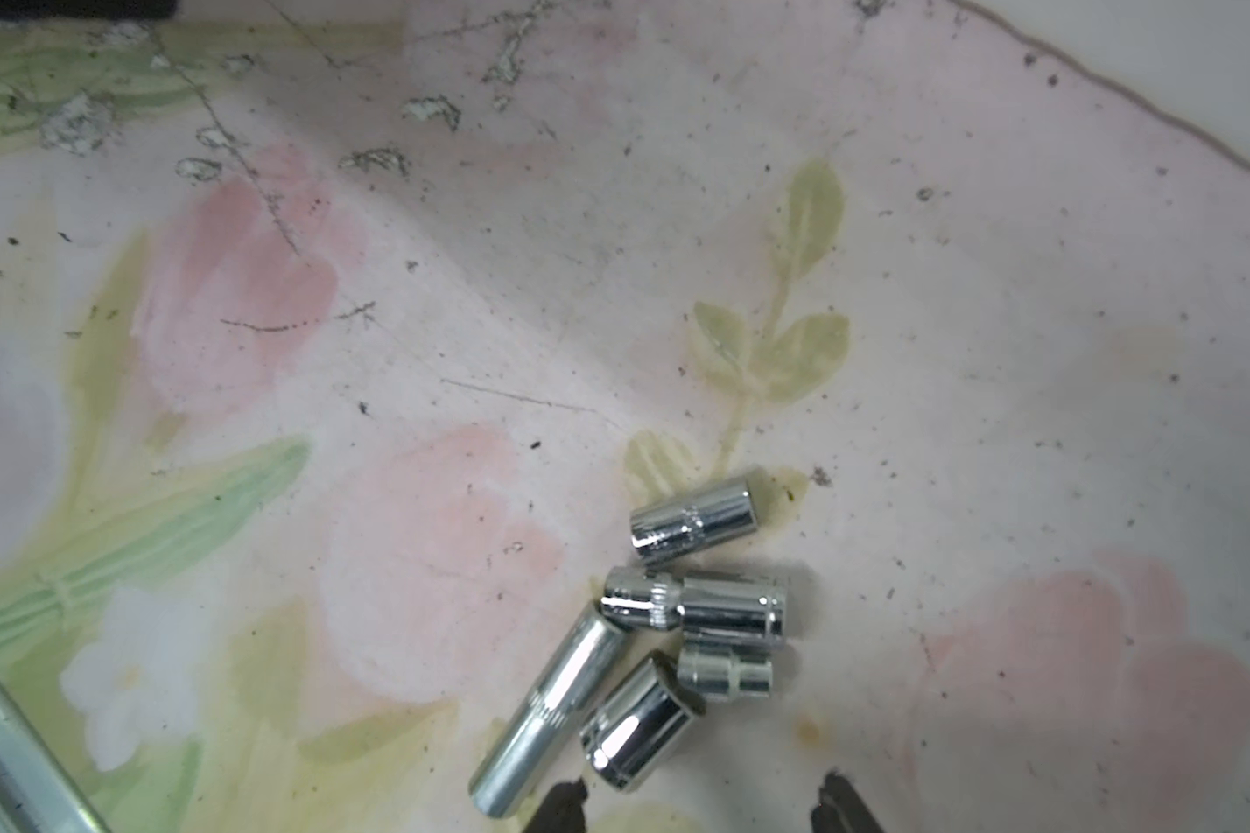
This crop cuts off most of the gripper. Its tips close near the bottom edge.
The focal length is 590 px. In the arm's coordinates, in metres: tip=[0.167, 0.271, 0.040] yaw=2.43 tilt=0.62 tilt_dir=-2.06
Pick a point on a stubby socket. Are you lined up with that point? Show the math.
Stubby socket: pixel (640, 734)
Spot straight below the gripper: (718, 756)
Gap right in the image ≈ -0.014 m
Gap up in the image ≈ 0.007 m
Image right, in the arm's axes = (cos(yaw), sin(yaw)) = (cos(2.43), sin(2.43)) = (-0.757, 0.653)
Image up, in the arm's axes = (-sin(yaw), cos(yaw)) = (-0.653, -0.757)
Move = gap right × image right + gap up × image up = -0.014 × (-0.757, 0.653) + 0.007 × (-0.653, -0.757) = (0.006, -0.014) m
New position = tip + move = (0.167, 0.271) + (0.006, -0.014) = (0.173, 0.257) m
Distance to move = √(0.006² + (-0.014)²) = 0.015 m
Lined up (within 0.02 m)? 0.015 < 0.02, so yes
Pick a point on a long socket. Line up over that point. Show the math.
Long socket: pixel (544, 716)
Spot straight below the gripper: (718, 756)
Gap right in the image ≈ -0.035 m
Gap up in the image ≈ 0.009 m
Image right, in the arm's axes = (cos(yaw), sin(yaw)) = (cos(2.43), sin(2.43)) = (-0.757, 0.653)
Image up, in the arm's axes = (-sin(yaw), cos(yaw)) = (-0.653, -0.757)
Move = gap right × image right + gap up × image up = -0.035 × (-0.757, 0.653) + 0.009 × (-0.653, -0.757) = (0.021, -0.030) m
New position = tip + move = (0.167, 0.271) + (0.021, -0.030) = (0.188, 0.241) m
Distance to move = √(0.021² + (-0.030)²) = 0.037 m
Lined up before the move (within 0.02 m)? 0.037 ≥ 0.02, so no
